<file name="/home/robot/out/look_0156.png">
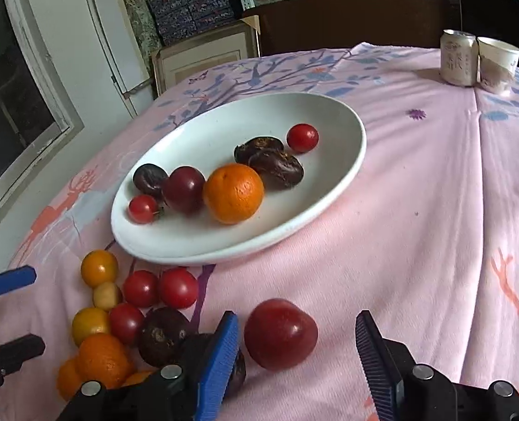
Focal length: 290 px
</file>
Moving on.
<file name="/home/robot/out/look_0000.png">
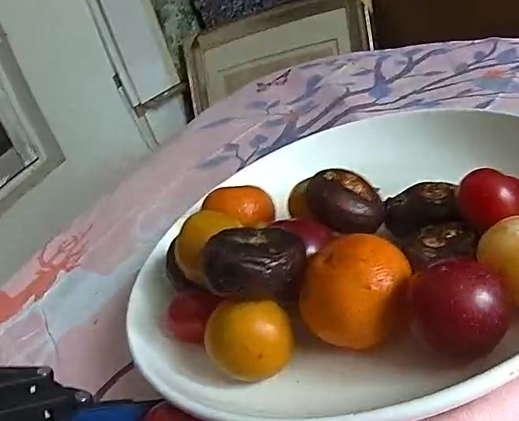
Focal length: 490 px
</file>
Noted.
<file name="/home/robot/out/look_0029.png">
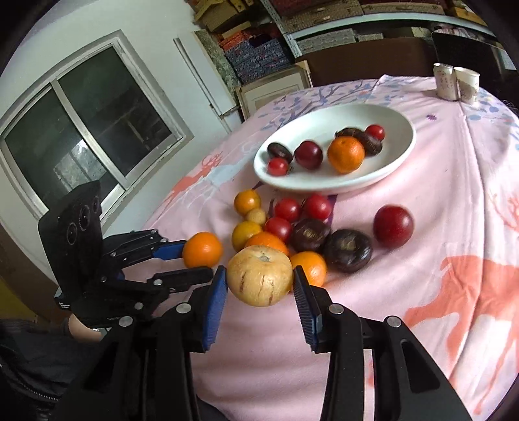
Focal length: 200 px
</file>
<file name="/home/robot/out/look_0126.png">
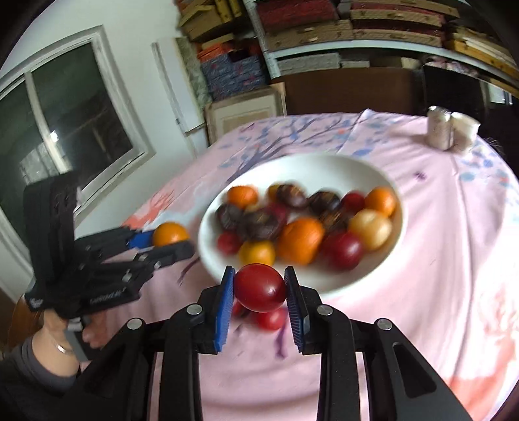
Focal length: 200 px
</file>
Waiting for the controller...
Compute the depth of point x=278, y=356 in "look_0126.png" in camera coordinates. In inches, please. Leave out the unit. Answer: 5.5
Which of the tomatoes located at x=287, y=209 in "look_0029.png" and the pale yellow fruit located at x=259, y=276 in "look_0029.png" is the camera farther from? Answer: tomatoes
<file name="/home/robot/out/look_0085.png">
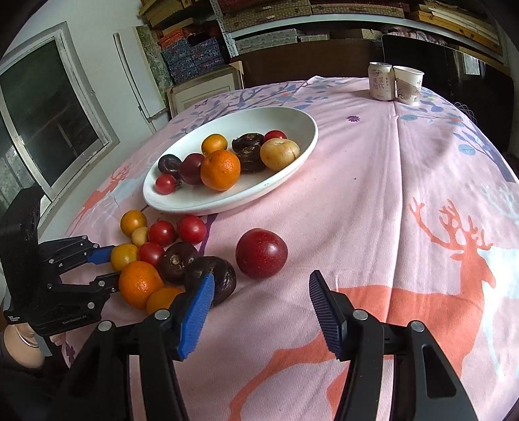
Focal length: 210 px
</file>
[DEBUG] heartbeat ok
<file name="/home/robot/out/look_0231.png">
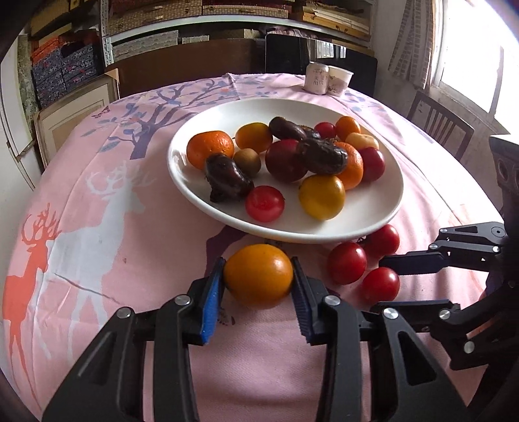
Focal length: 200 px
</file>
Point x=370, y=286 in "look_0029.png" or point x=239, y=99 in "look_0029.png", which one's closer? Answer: point x=370, y=286 in "look_0029.png"
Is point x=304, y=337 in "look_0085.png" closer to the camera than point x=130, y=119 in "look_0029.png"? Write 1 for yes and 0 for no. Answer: 1
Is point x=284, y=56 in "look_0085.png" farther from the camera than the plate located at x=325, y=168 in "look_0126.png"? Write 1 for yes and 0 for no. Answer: 1
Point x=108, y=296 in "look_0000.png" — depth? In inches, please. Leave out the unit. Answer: 13.6
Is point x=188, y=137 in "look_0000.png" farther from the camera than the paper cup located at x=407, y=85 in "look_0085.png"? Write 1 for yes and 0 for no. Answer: 1
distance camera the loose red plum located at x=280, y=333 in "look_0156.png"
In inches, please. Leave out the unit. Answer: 5.0
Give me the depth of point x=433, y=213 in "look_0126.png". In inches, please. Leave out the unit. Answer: 7.7
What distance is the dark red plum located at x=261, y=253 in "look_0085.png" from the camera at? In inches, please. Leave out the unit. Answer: 5.4
